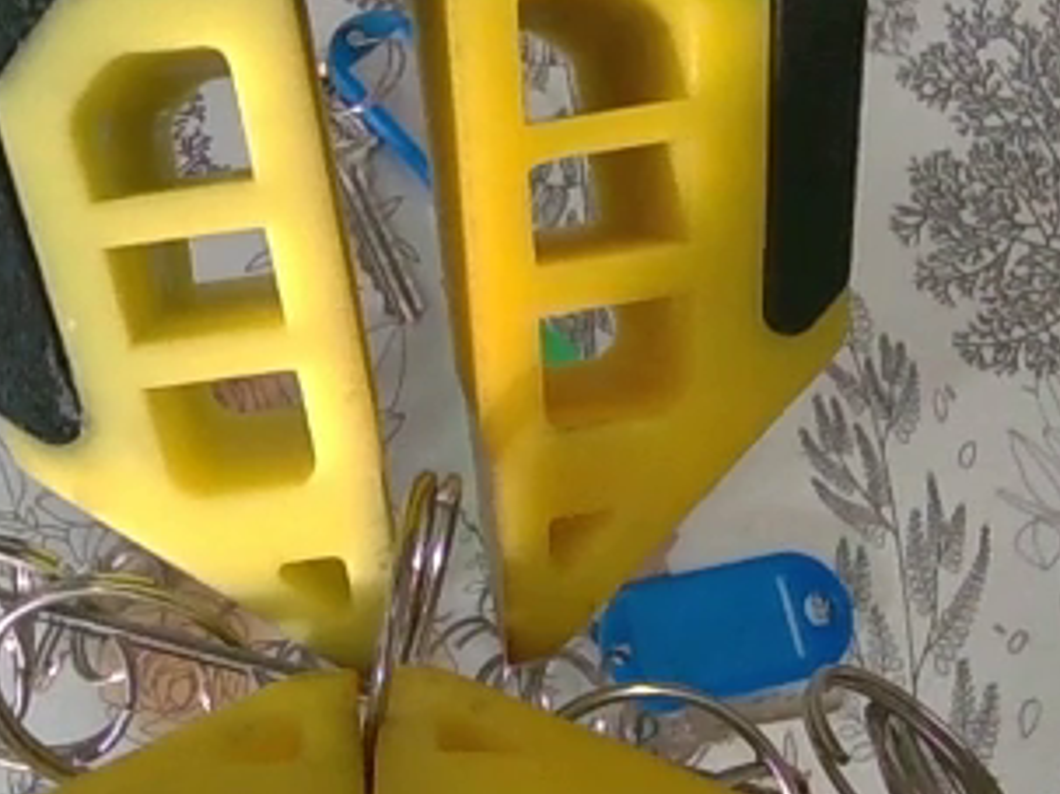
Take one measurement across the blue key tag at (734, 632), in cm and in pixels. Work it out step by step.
True span ≈ 4.6 cm
Endpoints: (598, 657), (853, 611)
Apparent span = √((853 − 598)² + (657 − 611)²) = 259 px
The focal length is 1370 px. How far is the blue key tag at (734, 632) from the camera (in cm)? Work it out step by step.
Depth = focal length × true span / apparent span = 1370 × 4.6 / 259 = 24.3 cm
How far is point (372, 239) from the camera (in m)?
0.26
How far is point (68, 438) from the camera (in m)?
0.10
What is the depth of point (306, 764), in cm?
7.6
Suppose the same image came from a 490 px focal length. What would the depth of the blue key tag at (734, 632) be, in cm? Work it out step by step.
Depth = focal length × true span / apparent span = 490 × 4.6 / 259 = 8.7 cm
